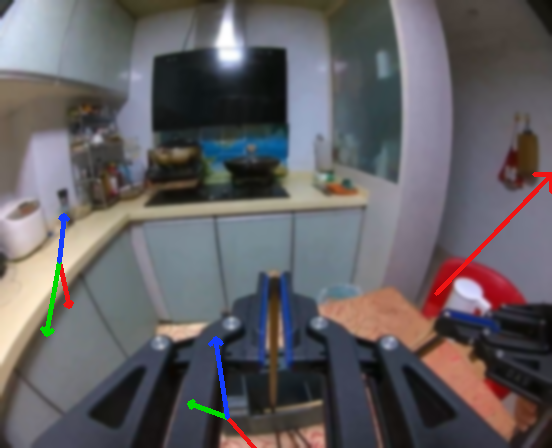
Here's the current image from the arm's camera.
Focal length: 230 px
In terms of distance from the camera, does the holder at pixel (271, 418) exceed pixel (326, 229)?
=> nope
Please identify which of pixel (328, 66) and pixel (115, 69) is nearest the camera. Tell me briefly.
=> Pixel (115, 69).
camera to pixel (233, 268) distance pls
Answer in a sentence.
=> I'd say 112.9 centimeters.
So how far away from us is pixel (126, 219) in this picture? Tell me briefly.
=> Depth: 89.5 centimeters.
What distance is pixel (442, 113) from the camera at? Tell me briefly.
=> Maybe 71.5 centimeters.
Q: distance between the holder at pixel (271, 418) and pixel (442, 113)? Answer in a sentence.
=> I get 116.5 centimeters.
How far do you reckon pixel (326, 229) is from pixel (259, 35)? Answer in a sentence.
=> I get 137.9 centimeters.
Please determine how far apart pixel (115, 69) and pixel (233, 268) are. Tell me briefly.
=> Around 144.2 centimeters.
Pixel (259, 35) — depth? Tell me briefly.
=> Around 115.0 centimeters.
